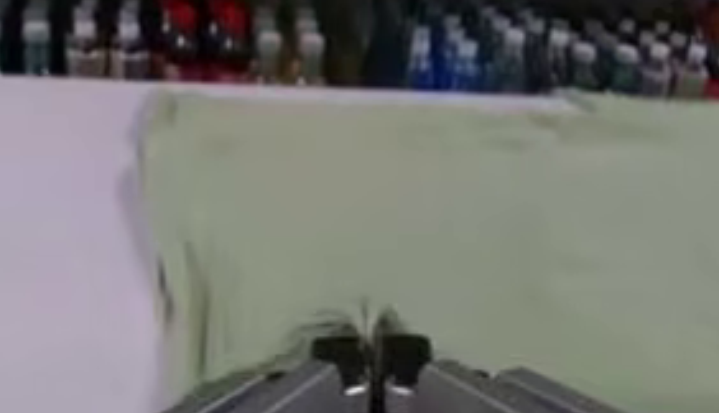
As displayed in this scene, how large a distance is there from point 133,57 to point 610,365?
1015 mm

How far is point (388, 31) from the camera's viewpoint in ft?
4.03

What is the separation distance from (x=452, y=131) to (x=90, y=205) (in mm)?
249

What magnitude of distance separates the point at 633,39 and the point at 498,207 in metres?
1.19

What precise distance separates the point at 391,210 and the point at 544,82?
1.04 metres

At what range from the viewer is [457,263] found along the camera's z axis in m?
0.44

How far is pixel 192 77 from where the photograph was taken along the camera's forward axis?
50.86 inches

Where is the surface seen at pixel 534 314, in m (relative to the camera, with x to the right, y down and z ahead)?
(0.084, 0.051, 0.414)

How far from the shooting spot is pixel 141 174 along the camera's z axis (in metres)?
0.47

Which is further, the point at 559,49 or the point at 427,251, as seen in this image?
the point at 559,49

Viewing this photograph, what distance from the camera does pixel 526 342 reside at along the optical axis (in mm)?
394

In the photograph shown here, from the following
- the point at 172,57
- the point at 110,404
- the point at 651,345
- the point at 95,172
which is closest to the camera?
the point at 110,404

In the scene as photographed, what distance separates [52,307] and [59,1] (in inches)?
43.39

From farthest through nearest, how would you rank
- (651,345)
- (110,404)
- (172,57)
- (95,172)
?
(172,57), (95,172), (651,345), (110,404)

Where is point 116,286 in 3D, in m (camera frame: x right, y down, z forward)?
(-0.114, 0.037, 0.391)

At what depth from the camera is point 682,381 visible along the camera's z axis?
386 millimetres

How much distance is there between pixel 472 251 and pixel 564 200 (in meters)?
0.09

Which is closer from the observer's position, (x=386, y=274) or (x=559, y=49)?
(x=386, y=274)

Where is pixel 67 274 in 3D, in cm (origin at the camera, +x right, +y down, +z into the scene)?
(-13.8, 3.1, 39.2)

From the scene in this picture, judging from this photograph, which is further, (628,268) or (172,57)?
(172,57)

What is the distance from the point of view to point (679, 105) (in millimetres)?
660

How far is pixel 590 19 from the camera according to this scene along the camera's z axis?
1.58 m

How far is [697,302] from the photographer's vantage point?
44.4 cm
